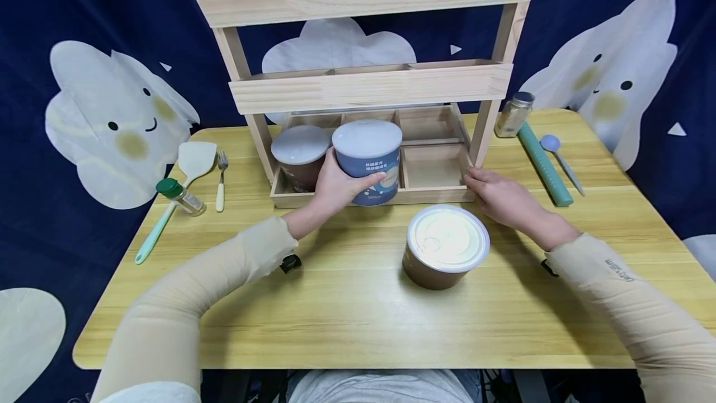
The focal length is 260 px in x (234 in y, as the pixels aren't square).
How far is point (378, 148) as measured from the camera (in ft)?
1.236

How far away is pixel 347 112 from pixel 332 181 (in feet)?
1.032

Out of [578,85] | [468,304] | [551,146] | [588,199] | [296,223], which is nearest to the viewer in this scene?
[296,223]

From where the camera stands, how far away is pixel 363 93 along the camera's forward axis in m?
0.380

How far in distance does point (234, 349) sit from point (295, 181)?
0.317 meters

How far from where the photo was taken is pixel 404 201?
0.517 m

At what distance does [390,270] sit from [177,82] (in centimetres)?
67.5

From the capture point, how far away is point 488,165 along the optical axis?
1.845 ft

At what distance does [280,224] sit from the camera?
1.142ft

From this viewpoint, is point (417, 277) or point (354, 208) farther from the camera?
point (354, 208)

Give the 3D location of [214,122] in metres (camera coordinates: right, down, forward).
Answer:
(-0.394, -0.237, 0.708)

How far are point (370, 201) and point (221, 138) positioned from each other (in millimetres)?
509

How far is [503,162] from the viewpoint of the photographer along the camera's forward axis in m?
0.568

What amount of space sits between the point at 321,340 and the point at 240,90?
0.428 m

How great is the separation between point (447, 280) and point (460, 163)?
285 millimetres

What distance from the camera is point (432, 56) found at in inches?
22.61

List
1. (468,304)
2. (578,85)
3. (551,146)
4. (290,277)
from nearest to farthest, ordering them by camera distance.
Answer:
1. (468,304)
2. (290,277)
3. (551,146)
4. (578,85)

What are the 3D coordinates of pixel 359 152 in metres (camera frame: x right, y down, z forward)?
(-0.002, -0.077, 0.375)

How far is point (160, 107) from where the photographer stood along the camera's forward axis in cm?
63.0

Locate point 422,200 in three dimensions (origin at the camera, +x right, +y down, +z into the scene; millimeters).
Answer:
(122, -2, 515)

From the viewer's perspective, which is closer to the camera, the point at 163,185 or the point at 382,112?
the point at 163,185

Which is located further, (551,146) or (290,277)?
(551,146)

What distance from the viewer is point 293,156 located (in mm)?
450
